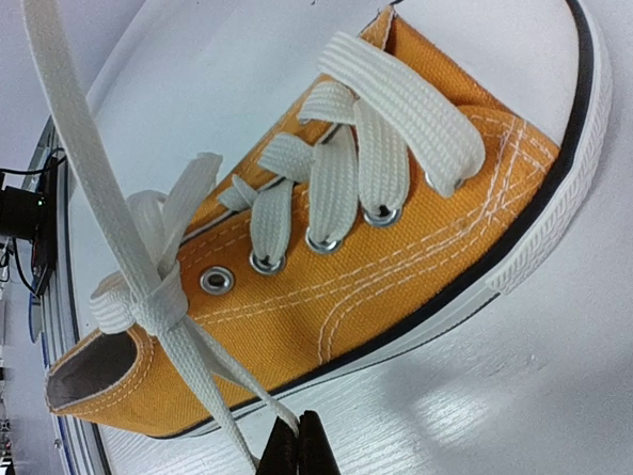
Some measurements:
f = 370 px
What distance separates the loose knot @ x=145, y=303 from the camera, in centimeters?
7.4 cm
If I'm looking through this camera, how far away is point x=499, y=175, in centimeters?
7.3 cm
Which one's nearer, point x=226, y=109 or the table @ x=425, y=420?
The table @ x=425, y=420
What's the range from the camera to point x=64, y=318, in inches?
11.6 in
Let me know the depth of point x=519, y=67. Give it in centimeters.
6.9 cm
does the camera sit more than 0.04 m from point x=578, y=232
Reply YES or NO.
YES
